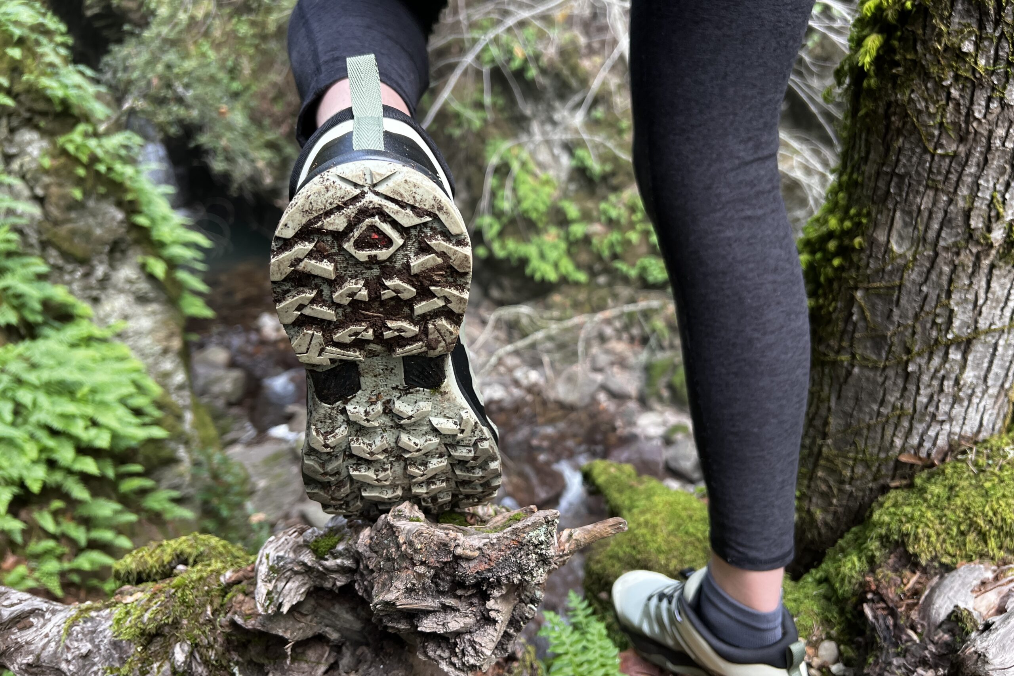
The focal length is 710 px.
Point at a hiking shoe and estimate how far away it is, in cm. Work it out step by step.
Pixel: (380, 314)
Endpoints: (352, 59), (401, 501)
Size in pixels = sqrt((401 - 352)^2 + (501 - 59)^2) = 445 px
Actual size: about 24.3 cm
Depth = focal length * actual size / size in pixels = 710 * 24.3 / 445 = 38.8 cm
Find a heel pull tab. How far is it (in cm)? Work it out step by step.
Pixel: (365, 102)
Endpoints: (362, 56), (369, 149)
Size in pixels = sqrt((369 - 362)^2 + (149 - 56)^2) = 93 px
Actual size: about 5.2 cm
Depth = focal length * actual size / size in pixels = 710 * 5.2 / 93 = 39.7 cm
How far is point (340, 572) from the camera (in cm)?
45.1
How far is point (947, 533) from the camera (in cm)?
50.9
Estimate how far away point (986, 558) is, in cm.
49.5
